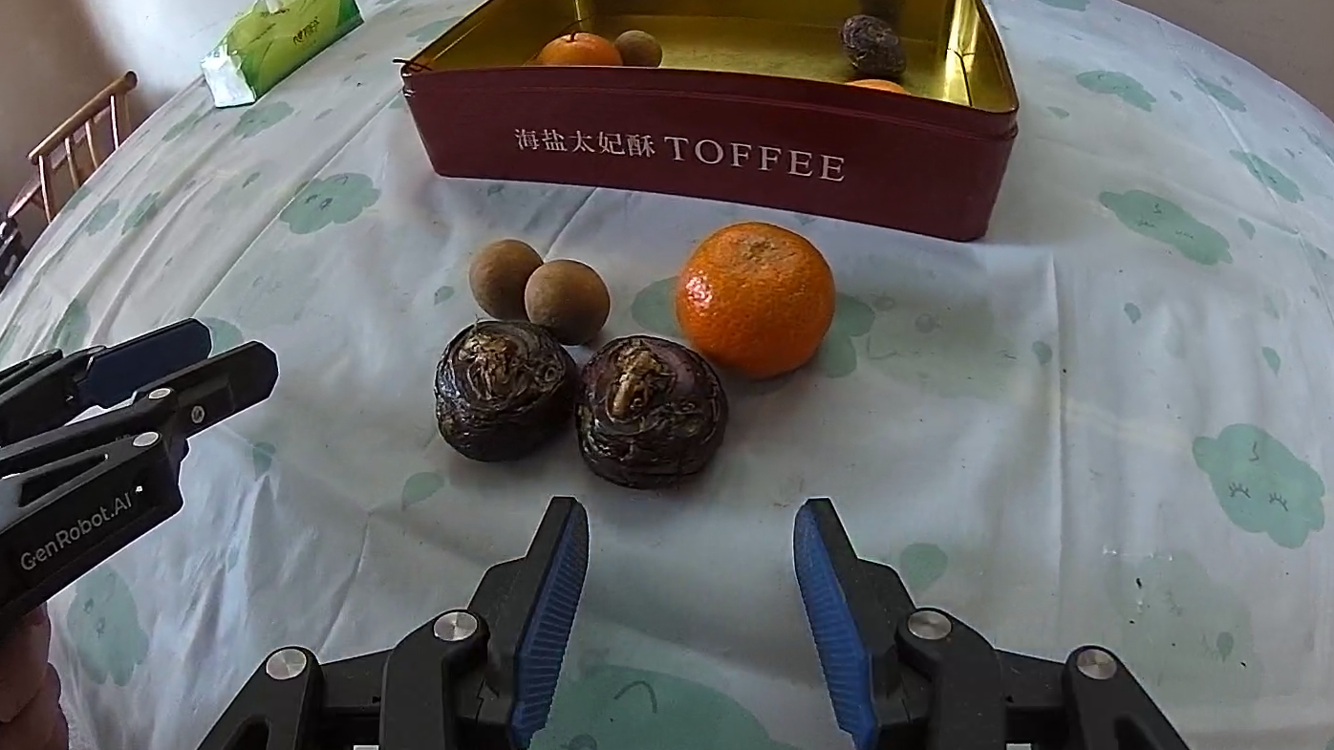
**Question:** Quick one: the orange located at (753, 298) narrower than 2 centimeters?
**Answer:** No.

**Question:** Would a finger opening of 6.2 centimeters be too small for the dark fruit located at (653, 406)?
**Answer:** No.

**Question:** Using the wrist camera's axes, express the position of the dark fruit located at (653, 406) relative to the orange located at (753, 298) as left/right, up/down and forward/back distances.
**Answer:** 2.3 centimeters left, then 2.5 centimeters down, then 0.7 centimeters back.

